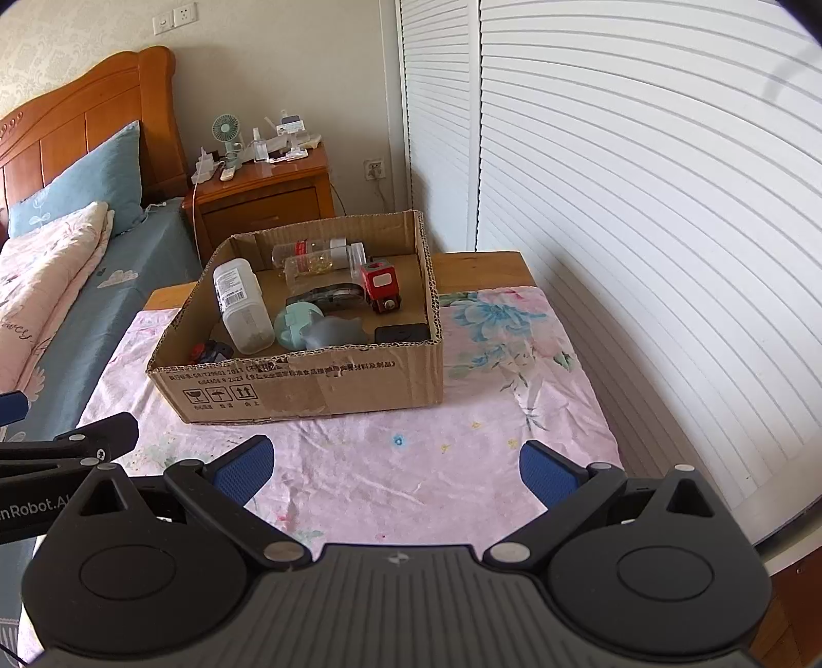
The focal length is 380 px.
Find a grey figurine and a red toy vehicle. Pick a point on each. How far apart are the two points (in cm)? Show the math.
Grey figurine: pixel (332, 330), depth ≈ 32.8 cm
Red toy vehicle: pixel (380, 286), depth ≈ 36.7 cm
Gap across the image ≈ 6.0 cm
Depth gap = 36.7 - 32.8 = 3.9 cm
Straight-line distance = sqrt(gap across the image^2 + depth gap^2) = sqrt(6.0^2 + 3.9^2) = 7.2 cm
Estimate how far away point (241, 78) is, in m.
1.078
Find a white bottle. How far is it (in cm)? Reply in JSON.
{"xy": [246, 321], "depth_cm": 34.0}
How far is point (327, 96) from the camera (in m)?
1.229
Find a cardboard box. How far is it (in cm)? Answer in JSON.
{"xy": [275, 384], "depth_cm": 29.4}
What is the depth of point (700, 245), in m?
0.273
